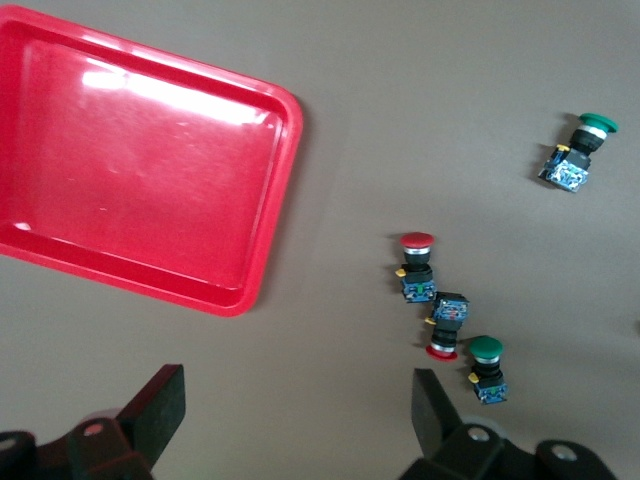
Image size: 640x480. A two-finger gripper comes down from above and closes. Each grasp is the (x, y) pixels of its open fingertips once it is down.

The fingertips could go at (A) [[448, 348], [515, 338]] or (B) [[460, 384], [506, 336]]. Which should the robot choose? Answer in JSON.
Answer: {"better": "B", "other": "blocked"}

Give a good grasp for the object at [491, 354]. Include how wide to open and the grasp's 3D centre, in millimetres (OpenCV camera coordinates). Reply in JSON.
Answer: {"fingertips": [[457, 370], [505, 362]], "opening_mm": 60, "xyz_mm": [201, 156, 490]}

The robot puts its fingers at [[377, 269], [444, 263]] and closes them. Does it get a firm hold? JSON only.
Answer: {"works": true}

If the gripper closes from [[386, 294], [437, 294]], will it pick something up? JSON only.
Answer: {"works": false, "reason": "blocked"}

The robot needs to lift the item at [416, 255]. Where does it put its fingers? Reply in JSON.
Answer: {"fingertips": [[384, 268], [437, 264]]}

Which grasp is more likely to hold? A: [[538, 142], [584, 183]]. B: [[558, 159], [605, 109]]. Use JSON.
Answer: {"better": "A", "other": "finger_hits_object"}

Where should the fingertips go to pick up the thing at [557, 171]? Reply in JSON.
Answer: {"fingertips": [[526, 161], [599, 158]]}

